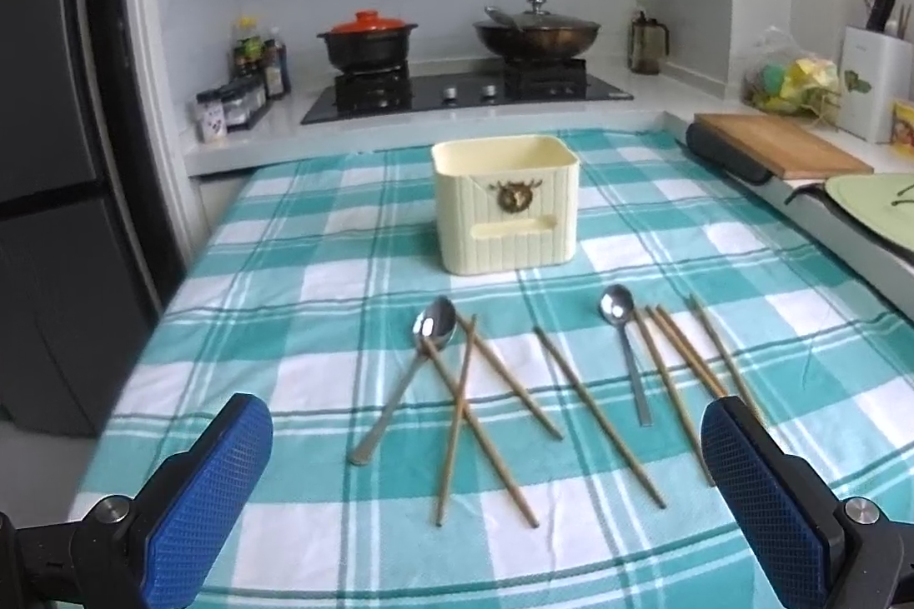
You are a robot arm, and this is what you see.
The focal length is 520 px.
quick check: the teal checked cloth or the tall fridge closer to cam?
1. the teal checked cloth 2. the tall fridge
1.
what is distance of the cream utensil holder near (x=504, y=192) to the camera
1. 55 centimeters 2. 141 centimeters 3. 88 centimeters
1.
Planning a pinch grasp on the cream utensil holder near (x=504, y=192): how wide is it?
1. 16 centimeters 2. 8 centimeters
1.
Measure how far the tall fridge near (x=54, y=263) and the red-lidded pot near (x=374, y=42) are from each other.
1. 93 centimeters 2. 202 centimeters
1.
